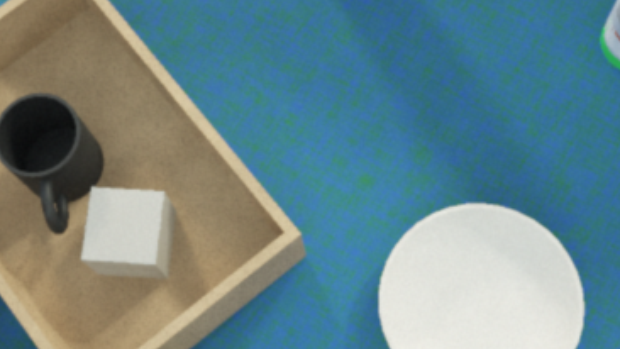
- 3D distance between the mug @ (x=41, y=146) and the bowl @ (x=481, y=304): 38.3 cm.
- distance camera to the bowl @ (x=481, y=304): 86.1 cm.
- the surface at (x=509, y=246) distance from the surface at (x=353, y=246): 12.3 cm.
- depth of the surface at (x=509, y=246): 86.6 cm.
- distance from camera to the mug @ (x=41, y=146): 91.3 cm.
- lens-to-surface at (x=361, y=327) distance: 86.4 cm.
